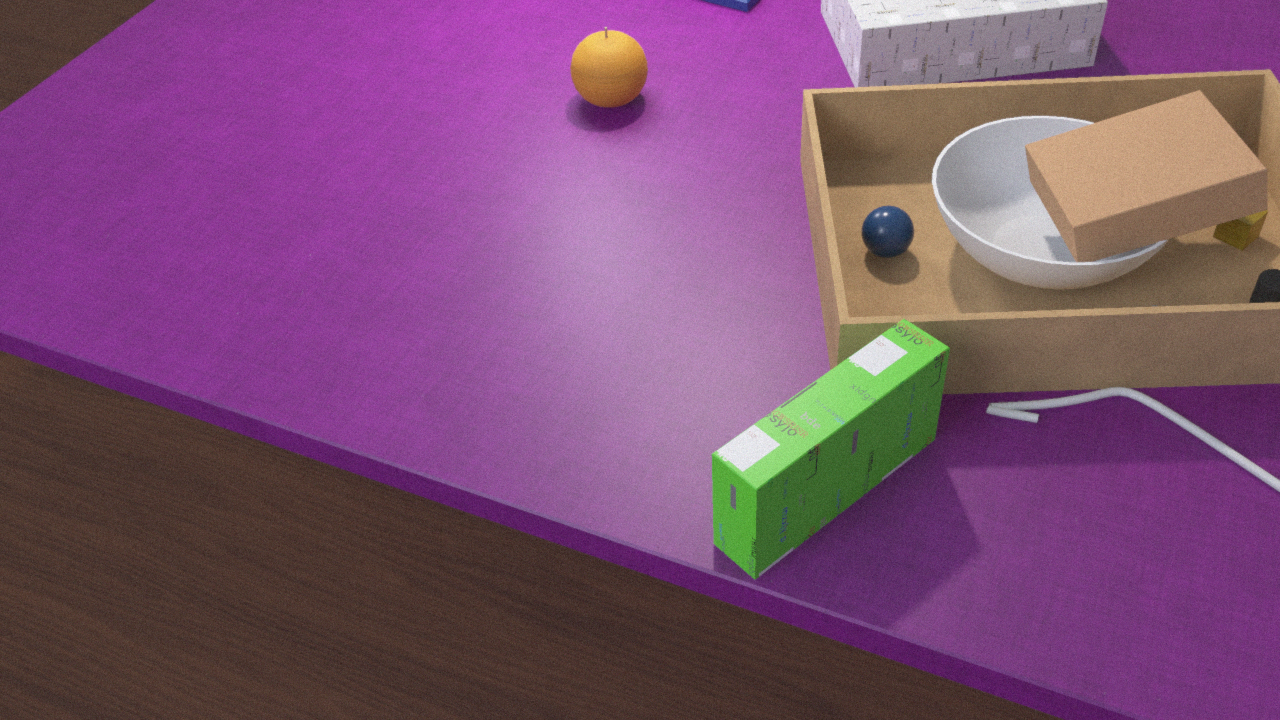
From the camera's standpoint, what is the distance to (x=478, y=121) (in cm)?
122.0

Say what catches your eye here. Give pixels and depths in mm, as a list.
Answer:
- box (1146, 177): 935 mm

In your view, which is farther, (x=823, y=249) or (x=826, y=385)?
(x=823, y=249)

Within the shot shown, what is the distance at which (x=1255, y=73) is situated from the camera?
107.5 centimetres

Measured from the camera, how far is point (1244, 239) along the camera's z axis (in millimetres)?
1015

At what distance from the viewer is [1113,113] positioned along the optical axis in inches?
43.38

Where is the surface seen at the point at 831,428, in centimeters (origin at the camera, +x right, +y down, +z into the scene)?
(12.0, 4.3, 78.8)

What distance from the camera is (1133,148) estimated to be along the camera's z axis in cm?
96.3

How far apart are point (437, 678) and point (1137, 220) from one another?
106.2 centimetres

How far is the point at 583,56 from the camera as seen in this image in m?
1.18

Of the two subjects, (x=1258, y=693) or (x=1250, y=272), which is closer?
(x=1258, y=693)

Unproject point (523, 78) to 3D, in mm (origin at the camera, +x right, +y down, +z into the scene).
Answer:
(-118, -286, 1271)

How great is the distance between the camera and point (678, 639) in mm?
1632

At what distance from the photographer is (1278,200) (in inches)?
41.60

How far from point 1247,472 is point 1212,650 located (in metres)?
0.15

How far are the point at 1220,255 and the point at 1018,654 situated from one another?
0.43 metres

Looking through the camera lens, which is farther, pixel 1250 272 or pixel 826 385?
pixel 1250 272

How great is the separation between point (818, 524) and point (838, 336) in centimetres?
13.9
